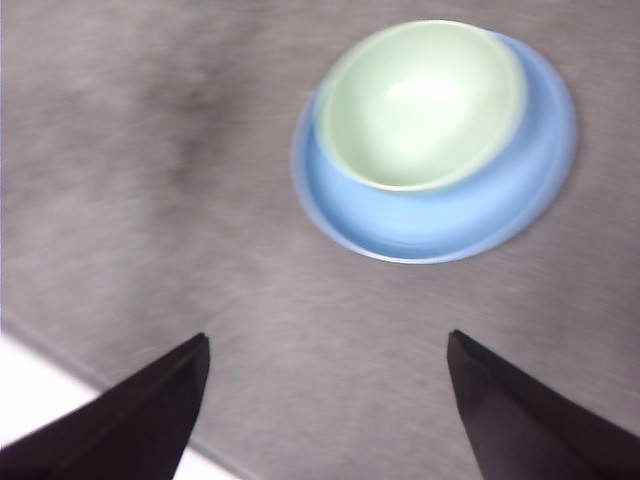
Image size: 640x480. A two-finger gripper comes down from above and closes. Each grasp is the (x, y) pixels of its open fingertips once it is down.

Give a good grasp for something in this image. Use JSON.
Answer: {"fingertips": [[317, 143], [381, 128]]}

